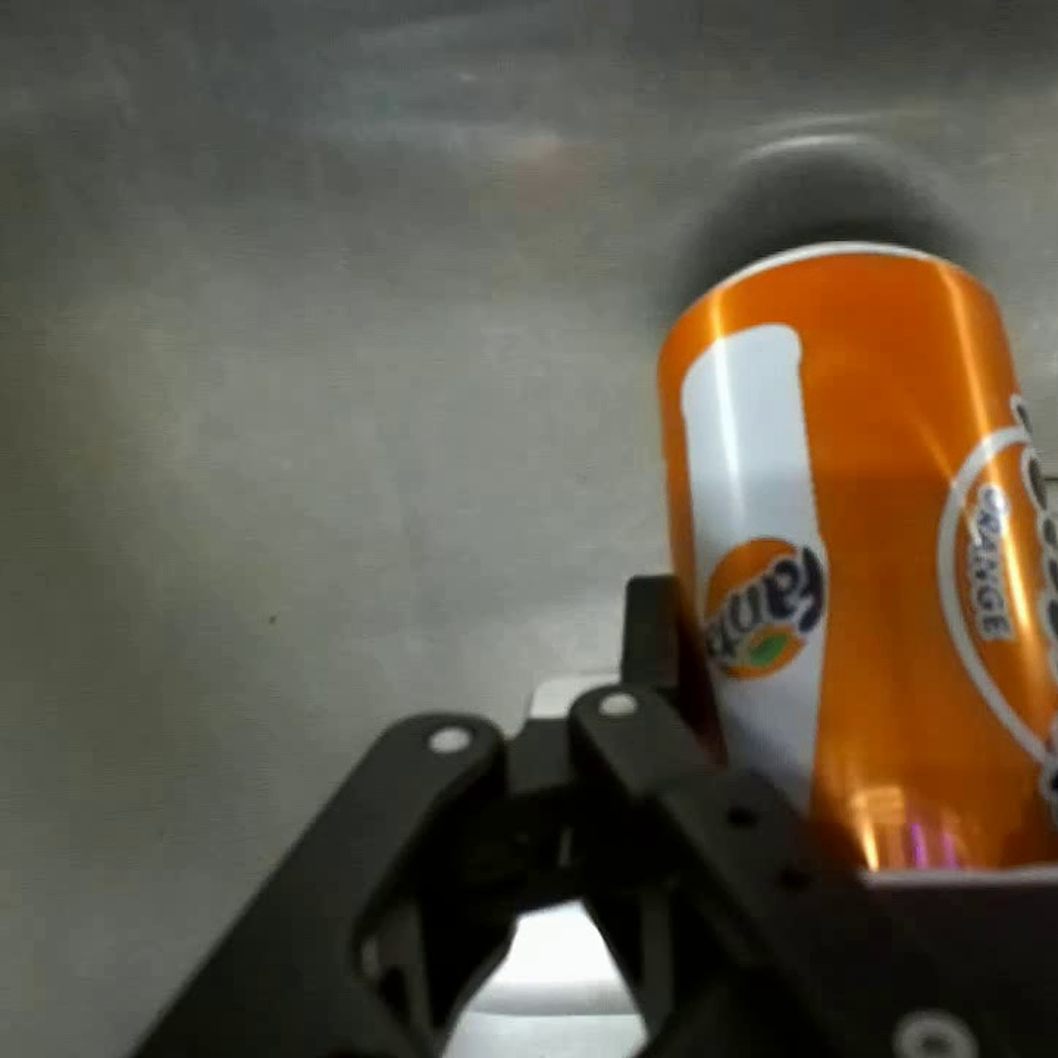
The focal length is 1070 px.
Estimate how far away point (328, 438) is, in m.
0.20
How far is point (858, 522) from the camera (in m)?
0.14
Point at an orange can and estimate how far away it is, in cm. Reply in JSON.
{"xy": [876, 441], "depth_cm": 14.2}
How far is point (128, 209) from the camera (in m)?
0.16
